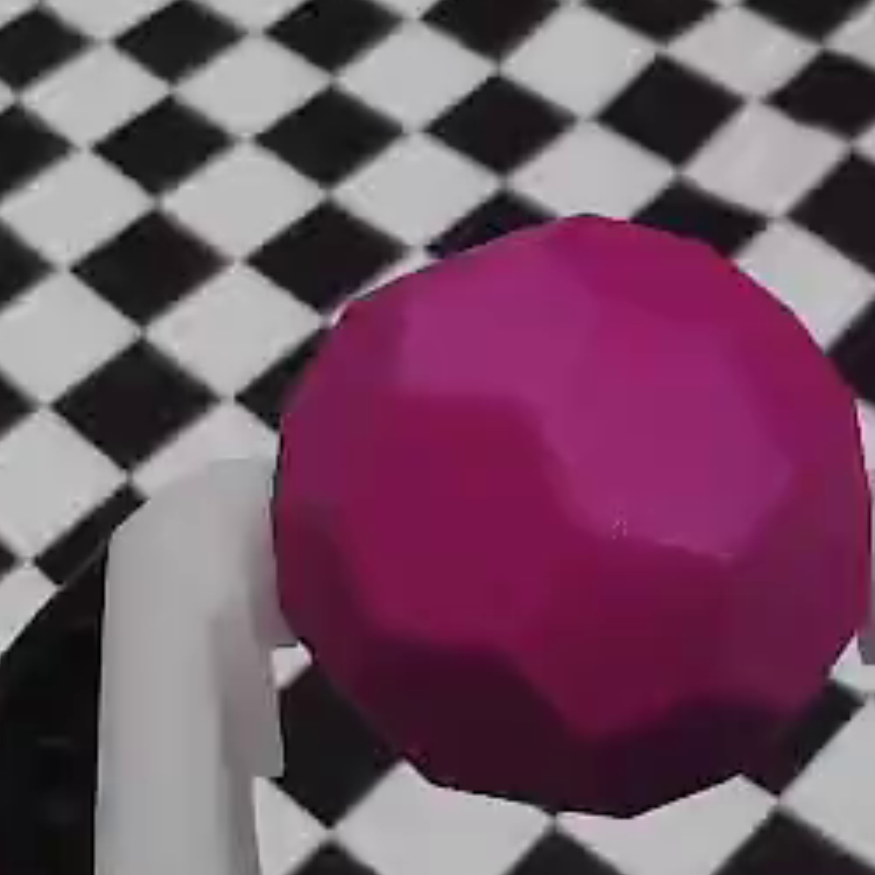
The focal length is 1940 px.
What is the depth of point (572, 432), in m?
0.102
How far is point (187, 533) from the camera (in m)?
0.110
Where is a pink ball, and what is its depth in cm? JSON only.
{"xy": [579, 488], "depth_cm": 10.1}
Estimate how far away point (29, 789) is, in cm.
8.9
